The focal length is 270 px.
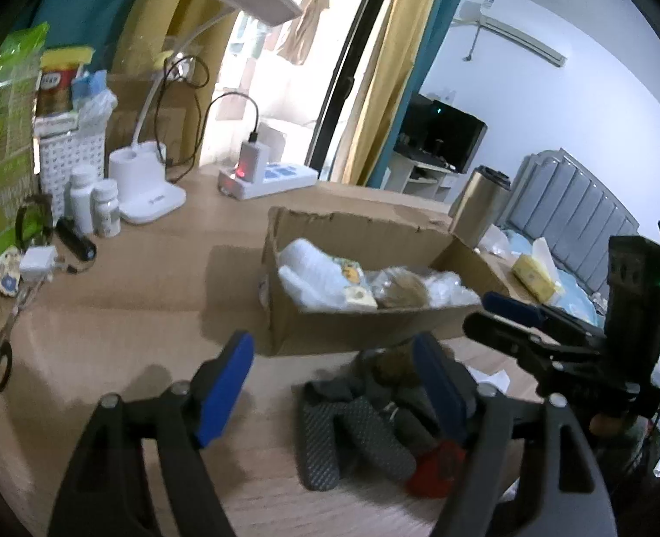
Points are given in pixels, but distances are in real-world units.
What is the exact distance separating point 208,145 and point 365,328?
2463 mm

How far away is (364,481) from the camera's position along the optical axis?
0.136 meters

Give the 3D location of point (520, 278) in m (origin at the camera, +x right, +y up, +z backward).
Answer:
(0.403, -0.022, -0.460)

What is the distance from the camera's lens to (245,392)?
0.168 meters

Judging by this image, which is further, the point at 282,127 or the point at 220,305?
the point at 282,127

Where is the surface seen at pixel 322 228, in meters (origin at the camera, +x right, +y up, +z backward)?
(-0.008, 0.041, -0.270)

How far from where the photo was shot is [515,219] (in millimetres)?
1791

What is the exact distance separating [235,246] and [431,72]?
229.3 centimetres

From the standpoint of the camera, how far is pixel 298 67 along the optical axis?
1.290m

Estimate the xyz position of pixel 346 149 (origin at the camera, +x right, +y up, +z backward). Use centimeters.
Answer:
(7.0, 51.0, -106.8)

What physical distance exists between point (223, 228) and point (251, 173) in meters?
0.107

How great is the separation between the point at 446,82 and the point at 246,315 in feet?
7.701

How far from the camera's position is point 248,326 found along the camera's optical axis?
21.4 centimetres

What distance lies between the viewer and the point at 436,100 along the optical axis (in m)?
1.594

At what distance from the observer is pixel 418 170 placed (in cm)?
148.5

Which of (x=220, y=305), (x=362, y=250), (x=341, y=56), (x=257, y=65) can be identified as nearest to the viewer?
(x=220, y=305)

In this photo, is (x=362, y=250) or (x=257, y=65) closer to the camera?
(x=362, y=250)

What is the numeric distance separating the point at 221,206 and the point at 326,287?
0.833ft

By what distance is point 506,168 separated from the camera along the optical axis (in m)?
1.700

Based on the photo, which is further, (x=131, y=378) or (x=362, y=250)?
(x=362, y=250)

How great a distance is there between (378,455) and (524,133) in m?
2.368

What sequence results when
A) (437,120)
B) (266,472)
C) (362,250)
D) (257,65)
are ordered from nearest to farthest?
(266,472) → (362,250) → (257,65) → (437,120)

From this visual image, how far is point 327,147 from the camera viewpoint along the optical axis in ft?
4.227
